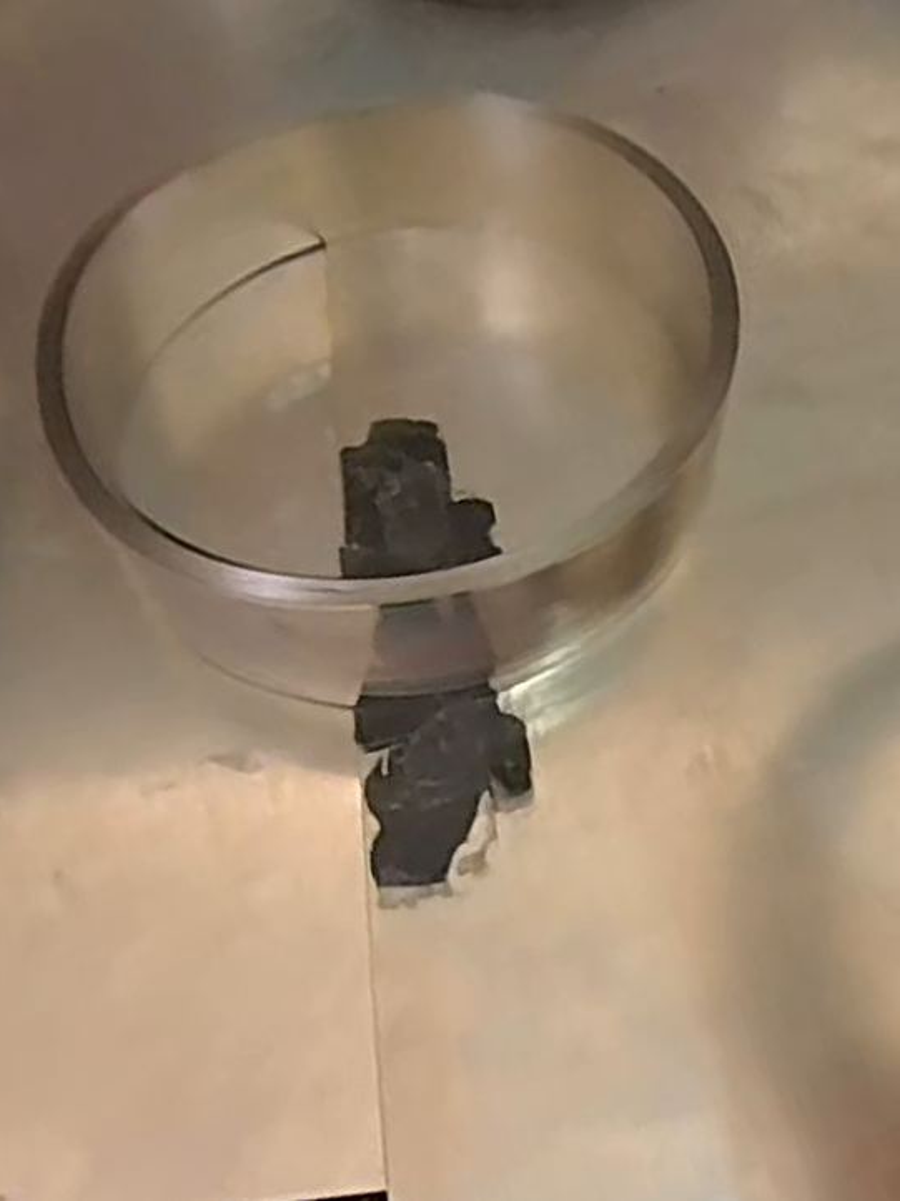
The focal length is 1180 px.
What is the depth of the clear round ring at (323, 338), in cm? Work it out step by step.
Edge pixels: (37, 377), (734, 377)
Actual size: about 18.5 cm
Size in pixels = 734 - 37 = 697 px
Depth = focal length * actual size / size in pixels = 1180 * 18.5 / 697 = 31.3 cm
